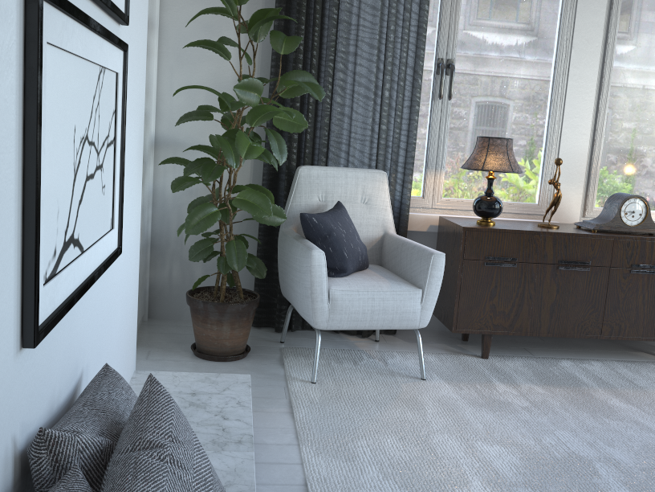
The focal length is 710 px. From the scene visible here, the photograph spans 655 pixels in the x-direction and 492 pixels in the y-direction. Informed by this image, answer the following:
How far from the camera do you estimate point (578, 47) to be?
3569 millimetres

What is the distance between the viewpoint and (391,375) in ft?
9.72

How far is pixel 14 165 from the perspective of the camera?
0.95 meters

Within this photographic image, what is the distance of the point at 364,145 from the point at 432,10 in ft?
2.49

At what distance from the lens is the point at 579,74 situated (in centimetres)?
359

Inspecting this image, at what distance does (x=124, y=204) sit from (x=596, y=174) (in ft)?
8.57

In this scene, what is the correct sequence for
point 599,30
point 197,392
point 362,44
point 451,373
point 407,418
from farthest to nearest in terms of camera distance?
1. point 599,30
2. point 362,44
3. point 451,373
4. point 407,418
5. point 197,392

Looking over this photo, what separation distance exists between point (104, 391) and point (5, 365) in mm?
416

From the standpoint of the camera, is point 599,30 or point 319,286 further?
point 599,30

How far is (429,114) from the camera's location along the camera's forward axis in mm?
3536

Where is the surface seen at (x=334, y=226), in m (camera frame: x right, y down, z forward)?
(0.03, -0.08, 2.95)

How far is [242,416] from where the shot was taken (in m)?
2.06

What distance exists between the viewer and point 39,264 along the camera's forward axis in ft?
3.38

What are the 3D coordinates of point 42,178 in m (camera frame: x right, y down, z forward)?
(-0.42, -0.10, 1.03)

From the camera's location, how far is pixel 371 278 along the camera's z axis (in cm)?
293

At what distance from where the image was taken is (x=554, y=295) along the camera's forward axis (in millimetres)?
3244

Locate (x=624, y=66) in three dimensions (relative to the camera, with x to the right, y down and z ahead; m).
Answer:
(1.50, -0.91, 3.64)

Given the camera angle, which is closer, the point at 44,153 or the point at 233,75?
the point at 44,153

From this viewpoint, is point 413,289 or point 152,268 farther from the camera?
point 152,268

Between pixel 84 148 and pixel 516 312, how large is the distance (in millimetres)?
2373

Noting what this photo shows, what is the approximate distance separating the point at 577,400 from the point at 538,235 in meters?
0.74

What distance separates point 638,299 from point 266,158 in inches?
71.8

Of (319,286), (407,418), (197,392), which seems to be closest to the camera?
(197,392)
